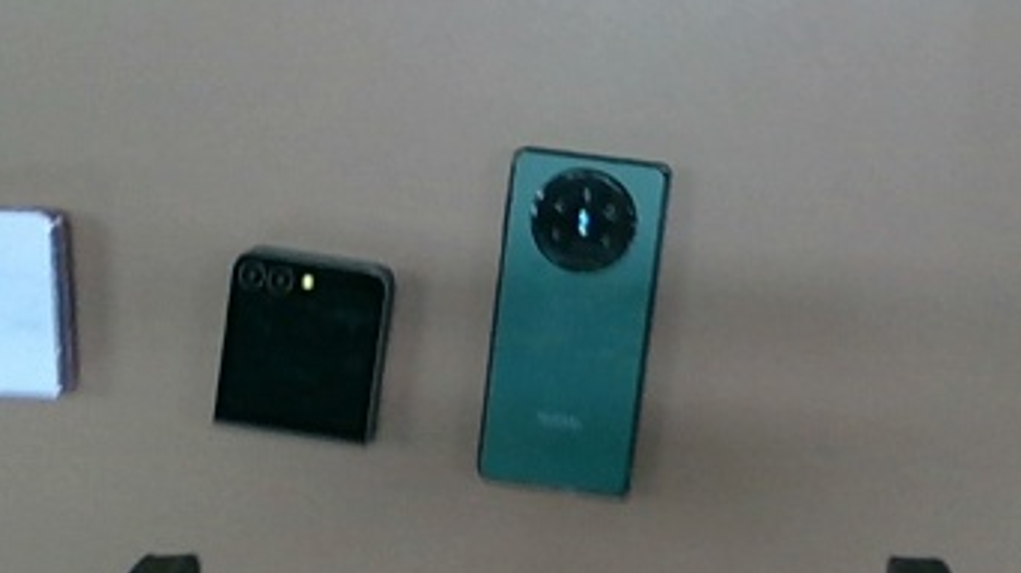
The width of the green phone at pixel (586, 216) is 0.071 m.
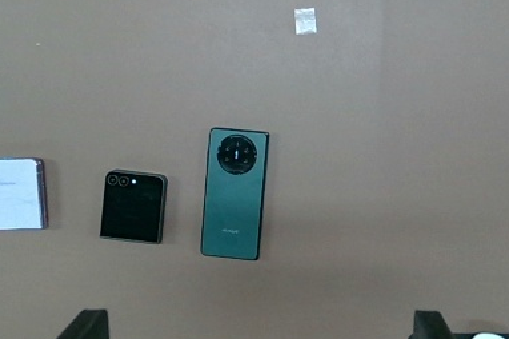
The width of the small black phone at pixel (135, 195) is 0.074 m.
